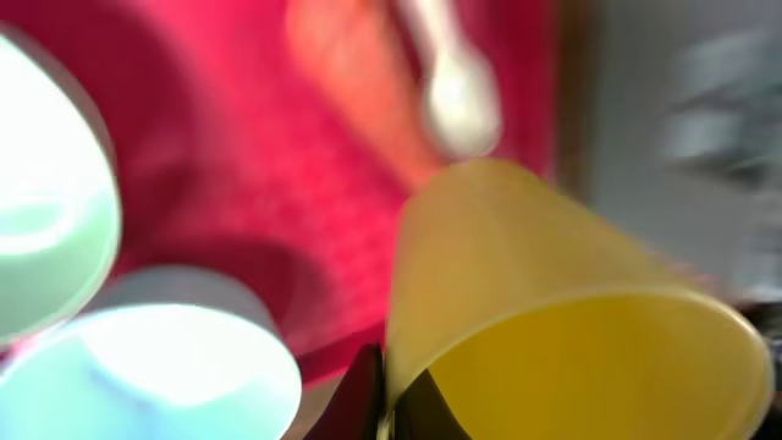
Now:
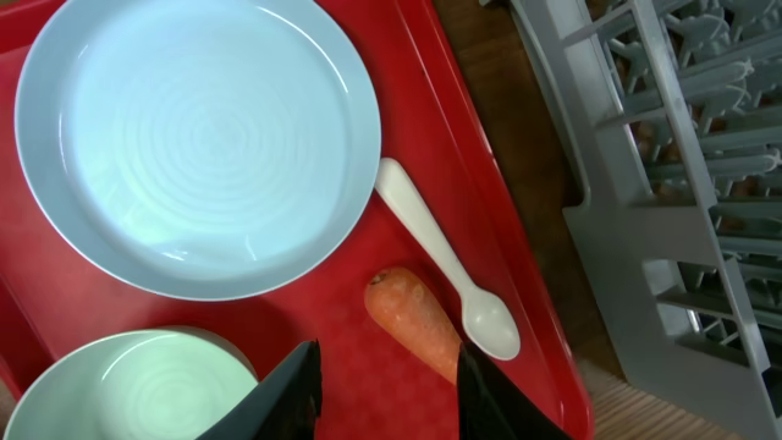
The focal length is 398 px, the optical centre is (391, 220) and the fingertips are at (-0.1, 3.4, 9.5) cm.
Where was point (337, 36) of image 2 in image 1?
out of view
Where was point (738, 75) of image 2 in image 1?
out of view
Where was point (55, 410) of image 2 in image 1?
out of view
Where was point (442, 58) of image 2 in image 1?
out of view
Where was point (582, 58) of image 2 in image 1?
out of view
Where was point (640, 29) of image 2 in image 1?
out of view
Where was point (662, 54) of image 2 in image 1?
out of view
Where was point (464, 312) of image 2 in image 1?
[439, 74]
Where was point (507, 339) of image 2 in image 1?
[477, 123]
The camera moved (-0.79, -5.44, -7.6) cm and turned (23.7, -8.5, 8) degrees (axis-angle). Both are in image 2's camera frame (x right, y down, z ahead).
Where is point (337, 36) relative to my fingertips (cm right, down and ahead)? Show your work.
Same point in image 1: out of view, so can't triangulate
Depth ≈ 22.9 cm
Right of the camera = (x − centre x) × depth / focal length = (337 − 391) × 22.9 / 398 = -3.1 cm
Down from the camera = (y − centre y) × depth / focal length = (36 − 220) × 22.9 / 398 = -10.6 cm
Offset = (right, down, depth) − fingertips = (-3.1, -10.6, 22.9) − (-0.1, 3.4, 9.5) = (-3.0, -14.0, 13.4) cm
Would the fingertips close on that exact spot? no
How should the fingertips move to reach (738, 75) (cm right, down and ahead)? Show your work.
Same point in image 1: out of view, so can't triangulate
Depth ≈ 20.7 cm
Right of the camera ≈ 18.3 cm
Down from the camera ≈ -7.7 cm
Offset = (right, down, depth) − fingertips = (18.3, -7.7, 20.7) − (-0.1, 3.4, 9.5) = (18.4, -11.1, 11.2) cm
Would the fingertips close on that exact spot? no
